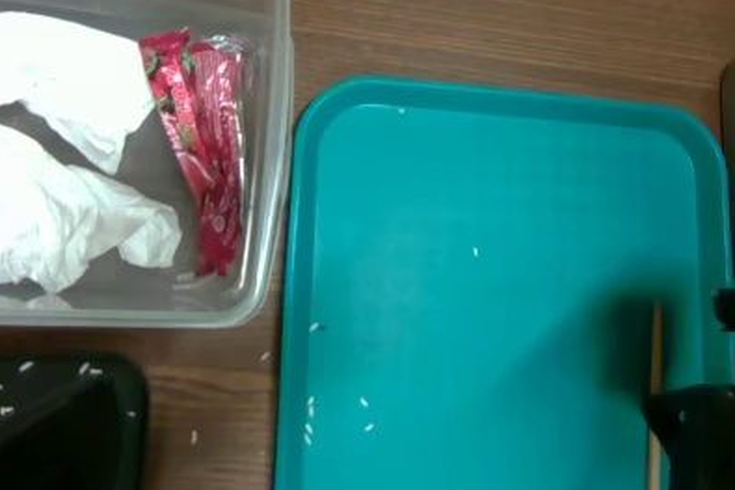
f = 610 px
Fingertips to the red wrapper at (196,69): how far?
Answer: It measures 28.6 centimeters.
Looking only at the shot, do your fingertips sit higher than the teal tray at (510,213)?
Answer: No.
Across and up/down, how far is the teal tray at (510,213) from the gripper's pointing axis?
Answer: Move 6.3 centimeters right and 11.4 centimeters down.
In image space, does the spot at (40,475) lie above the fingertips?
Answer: No.
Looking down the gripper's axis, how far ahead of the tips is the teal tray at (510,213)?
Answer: About 28.3 centimeters along the axis.
